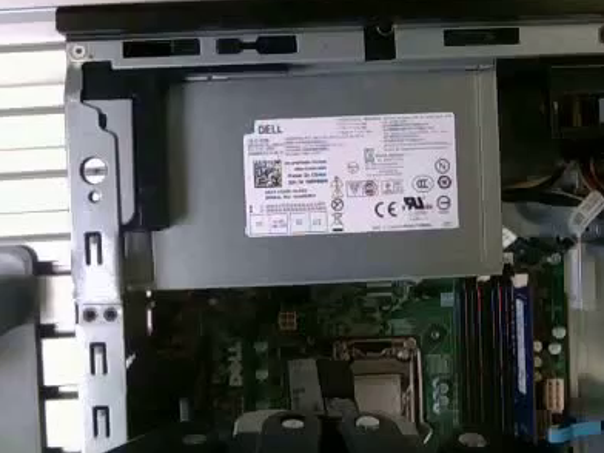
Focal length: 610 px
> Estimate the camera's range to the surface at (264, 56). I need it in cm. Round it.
21 cm.
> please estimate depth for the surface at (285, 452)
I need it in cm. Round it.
11 cm.
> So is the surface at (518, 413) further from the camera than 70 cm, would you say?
No.
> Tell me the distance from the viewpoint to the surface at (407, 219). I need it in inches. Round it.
9 in.
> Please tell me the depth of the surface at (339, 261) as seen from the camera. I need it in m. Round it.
0.23 m.
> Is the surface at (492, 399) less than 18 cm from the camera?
No.
